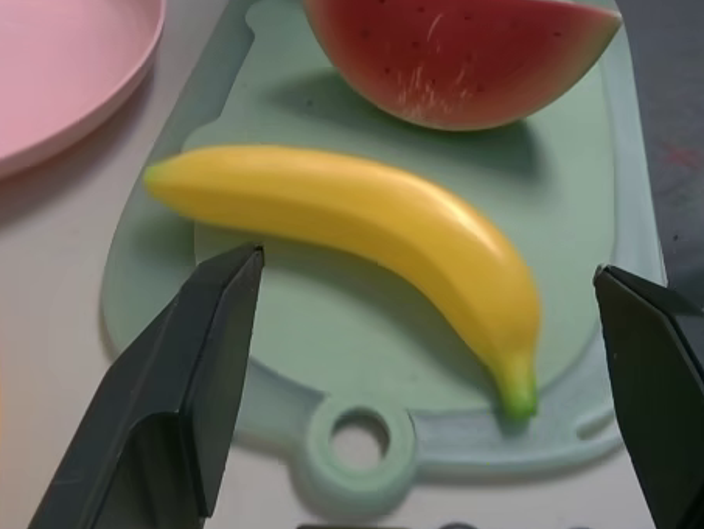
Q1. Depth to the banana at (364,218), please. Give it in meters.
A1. 0.233 m

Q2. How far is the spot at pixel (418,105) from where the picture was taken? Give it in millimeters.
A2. 280 mm

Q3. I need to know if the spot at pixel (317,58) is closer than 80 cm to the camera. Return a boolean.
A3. true

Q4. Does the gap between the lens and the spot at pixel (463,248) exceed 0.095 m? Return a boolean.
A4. true

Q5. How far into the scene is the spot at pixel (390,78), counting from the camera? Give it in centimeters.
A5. 27.8 cm

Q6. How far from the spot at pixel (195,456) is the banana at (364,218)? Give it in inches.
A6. 6.1 in

